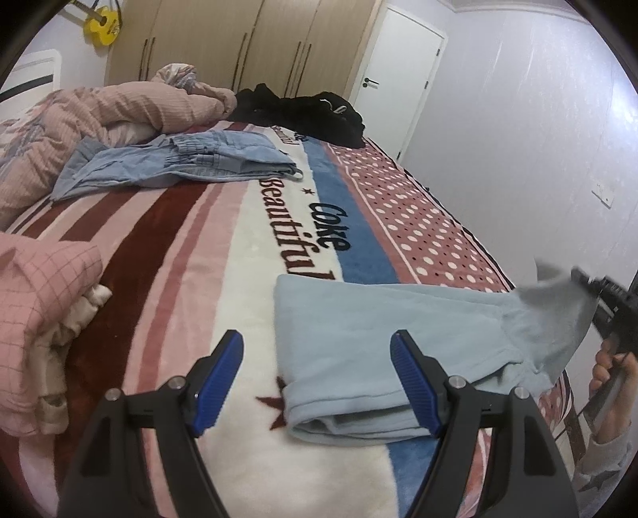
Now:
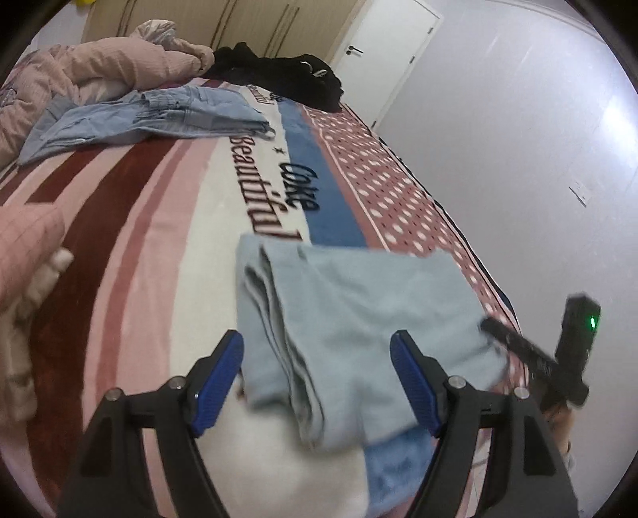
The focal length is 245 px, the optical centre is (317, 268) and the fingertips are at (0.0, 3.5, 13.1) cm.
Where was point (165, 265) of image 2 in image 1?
[203, 305]
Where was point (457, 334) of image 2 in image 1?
[485, 353]
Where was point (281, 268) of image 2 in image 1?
[312, 300]
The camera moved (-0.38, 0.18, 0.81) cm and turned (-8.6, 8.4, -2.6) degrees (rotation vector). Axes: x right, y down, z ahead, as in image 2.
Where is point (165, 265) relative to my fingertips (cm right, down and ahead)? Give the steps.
Match in image 1: (203, 305)
Lens distortion: too large to triangulate
Depth by eye ~ 19.3 cm
Right of the camera ~ -13.9 cm
Down from the camera ~ -0.3 cm
Offset = (right, down, depth) - fingertips = (-13.9, -0.3, 19.3) - (0.0, 3.5, 13.1) = (-13.9, -3.8, 6.2) cm
Between the fingers? no
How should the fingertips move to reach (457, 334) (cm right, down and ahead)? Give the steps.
Match in image 1: (485, 353)
Lens distortion: too large to triangulate
Depth by eye ~ 21.5 cm
Right of the camera ~ 14.4 cm
Down from the camera ~ 6.8 cm
Offset = (right, down, depth) - fingertips = (14.4, 6.8, 21.5) - (0.0, 3.5, 13.1) = (14.4, 3.3, 8.4) cm
Between the fingers? no
